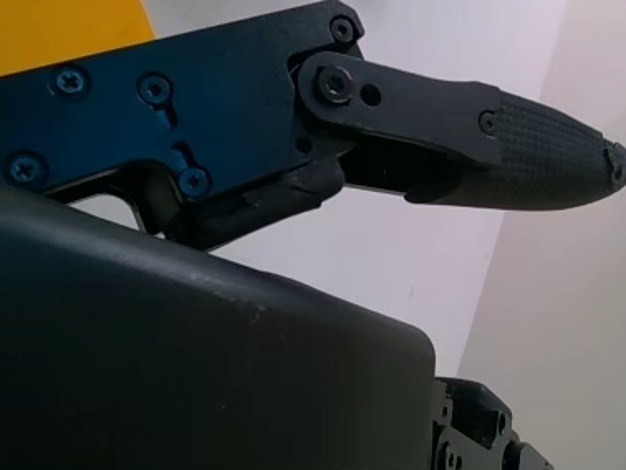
Compared with point (303, 17), point (37, 42) is farther from the lens by 0.059 m.
Compared with point (396, 95), point (452, 68) is farther from the lens by 0.405 m.
Compared with point (285, 83), point (590, 278) is farther from the lens by 0.576 m.
The estimated depth of point (608, 389) from the camera is 0.635 m.
Point (452, 68) lies at a distance from point (590, 278) of about 0.304 m.
The distance of point (285, 83) from point (608, 389) is about 0.646 m.
